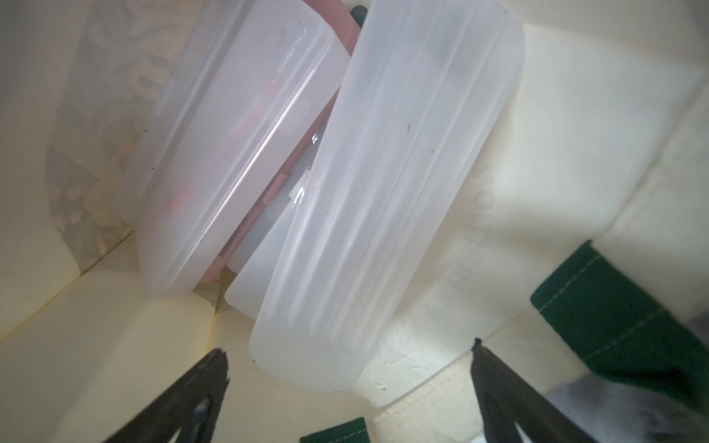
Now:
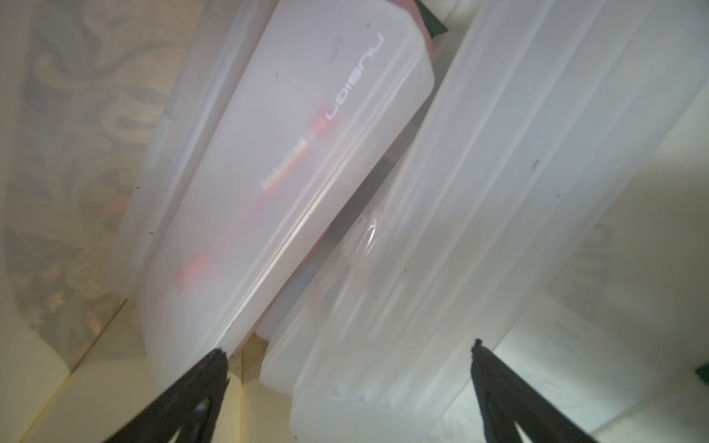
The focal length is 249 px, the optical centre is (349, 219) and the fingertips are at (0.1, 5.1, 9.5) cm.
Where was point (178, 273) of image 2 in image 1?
[169, 202]
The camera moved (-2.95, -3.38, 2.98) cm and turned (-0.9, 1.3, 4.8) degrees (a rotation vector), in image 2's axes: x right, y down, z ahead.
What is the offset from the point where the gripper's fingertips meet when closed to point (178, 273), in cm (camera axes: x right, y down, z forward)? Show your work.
Same point in image 1: (169, 202)
Lens distortion: small
Corrected for the turn = (169, 202) rotated by (0.9, -1.3, -4.8) degrees = (159, 213)
Parallax in y = 213 - 273 = -60 px
Pixels from centre = 213 - 219 = -6 px
Depth = (focal length · move down - pixels from centre · move ahead) / parallax = (249 · (-3.38) - (-6) · 2.98) / (-60) = (-841.62 - (-17.88)) / (-60) = -823.74 / (-60) = 13.7 cm
Right of the camera ≈ -9.4 cm
Down from the camera ≈ 2.8 cm
From the fingertips = (right, down, depth) - fingertips = (-9.4, 2.8, 13.7) - (0.1, 5.1, 9.5) = (-9.5, -2.3, 4.2) cm
Is that point where the fingertips would close? no
